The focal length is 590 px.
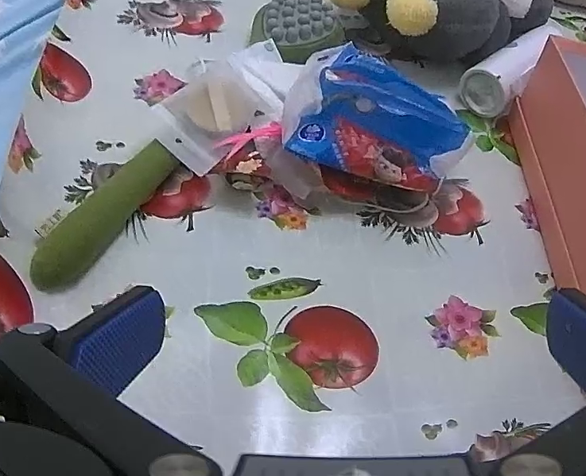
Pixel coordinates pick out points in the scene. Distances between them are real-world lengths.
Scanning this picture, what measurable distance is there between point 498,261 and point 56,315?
0.368m

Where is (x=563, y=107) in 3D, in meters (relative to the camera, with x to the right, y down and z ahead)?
(0.256, -0.120, 0.515)

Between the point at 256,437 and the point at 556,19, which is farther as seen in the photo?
the point at 556,19

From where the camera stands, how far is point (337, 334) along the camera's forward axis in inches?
17.34

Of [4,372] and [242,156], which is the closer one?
[4,372]

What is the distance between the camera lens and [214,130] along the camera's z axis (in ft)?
1.667

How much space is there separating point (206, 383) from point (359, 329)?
0.123 metres

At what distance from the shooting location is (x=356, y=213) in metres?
0.521

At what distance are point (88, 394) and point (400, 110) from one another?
0.431 meters

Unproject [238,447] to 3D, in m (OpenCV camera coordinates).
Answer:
(-0.038, 0.139, 0.376)

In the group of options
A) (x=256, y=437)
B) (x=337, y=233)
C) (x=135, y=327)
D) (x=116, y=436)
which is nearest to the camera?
(x=116, y=436)

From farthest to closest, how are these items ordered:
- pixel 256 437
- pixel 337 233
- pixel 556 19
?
pixel 556 19 > pixel 337 233 > pixel 256 437

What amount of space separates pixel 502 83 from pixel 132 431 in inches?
23.98

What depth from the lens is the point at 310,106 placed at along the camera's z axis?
484 mm

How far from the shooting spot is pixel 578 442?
0.065m

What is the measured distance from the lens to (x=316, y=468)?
6.5 cm

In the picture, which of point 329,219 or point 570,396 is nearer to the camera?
point 570,396

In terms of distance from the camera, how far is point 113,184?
460mm

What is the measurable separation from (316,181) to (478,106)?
0.249 meters

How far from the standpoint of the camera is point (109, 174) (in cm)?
49.9

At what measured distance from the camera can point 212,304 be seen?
1.441 feet

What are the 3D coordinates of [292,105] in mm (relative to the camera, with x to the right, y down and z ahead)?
(-1, -114, 505)

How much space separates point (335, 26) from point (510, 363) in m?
0.409
